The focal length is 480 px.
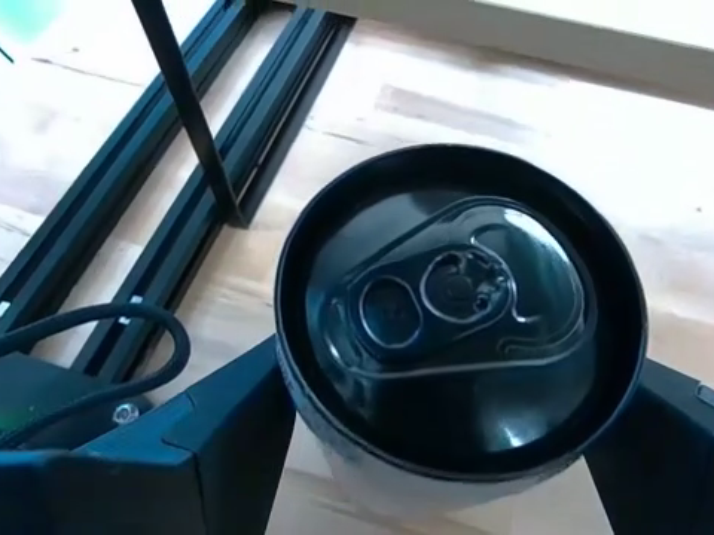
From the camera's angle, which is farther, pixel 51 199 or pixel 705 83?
pixel 51 199

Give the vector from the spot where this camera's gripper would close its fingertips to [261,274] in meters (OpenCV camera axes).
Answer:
(-0.065, -0.017, 0.141)

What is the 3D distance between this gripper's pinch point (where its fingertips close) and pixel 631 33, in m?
0.091

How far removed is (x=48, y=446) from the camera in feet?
0.594

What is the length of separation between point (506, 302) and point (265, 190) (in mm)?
217

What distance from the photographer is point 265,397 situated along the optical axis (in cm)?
8.3

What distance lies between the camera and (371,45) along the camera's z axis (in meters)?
0.332

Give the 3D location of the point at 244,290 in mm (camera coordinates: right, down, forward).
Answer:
(-56, 12, 246)

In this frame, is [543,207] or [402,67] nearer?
[543,207]

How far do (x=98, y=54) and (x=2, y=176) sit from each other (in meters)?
0.104

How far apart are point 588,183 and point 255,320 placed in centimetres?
20.2

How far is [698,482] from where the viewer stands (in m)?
0.061

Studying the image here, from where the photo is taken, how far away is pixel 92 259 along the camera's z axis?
252 mm

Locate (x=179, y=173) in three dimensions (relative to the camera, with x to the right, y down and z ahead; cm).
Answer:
(-10.0, -5.3, 27.8)

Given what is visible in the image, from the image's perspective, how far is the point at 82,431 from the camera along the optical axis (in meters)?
0.185

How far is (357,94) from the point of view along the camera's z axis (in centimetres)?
31.1

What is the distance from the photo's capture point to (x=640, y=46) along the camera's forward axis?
0.112 meters

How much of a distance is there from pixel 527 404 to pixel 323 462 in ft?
0.499

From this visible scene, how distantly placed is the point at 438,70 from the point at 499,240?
271 millimetres

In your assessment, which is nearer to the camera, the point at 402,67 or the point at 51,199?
the point at 51,199

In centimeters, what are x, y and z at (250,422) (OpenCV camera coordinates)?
(-1.7, 2.5, 7.7)

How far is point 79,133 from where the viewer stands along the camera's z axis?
0.295 m

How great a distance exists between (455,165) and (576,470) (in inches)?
6.83

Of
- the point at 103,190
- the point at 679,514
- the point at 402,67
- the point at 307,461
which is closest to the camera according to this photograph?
the point at 679,514

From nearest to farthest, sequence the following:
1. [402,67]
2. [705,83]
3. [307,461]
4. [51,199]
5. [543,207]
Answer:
[543,207] < [705,83] < [307,461] < [51,199] < [402,67]

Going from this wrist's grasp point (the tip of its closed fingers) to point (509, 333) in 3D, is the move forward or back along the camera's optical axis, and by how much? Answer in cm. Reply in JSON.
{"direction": "back", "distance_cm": 3.3}

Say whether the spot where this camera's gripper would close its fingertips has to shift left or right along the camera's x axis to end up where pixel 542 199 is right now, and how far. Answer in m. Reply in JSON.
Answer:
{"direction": "right", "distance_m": 0.018}
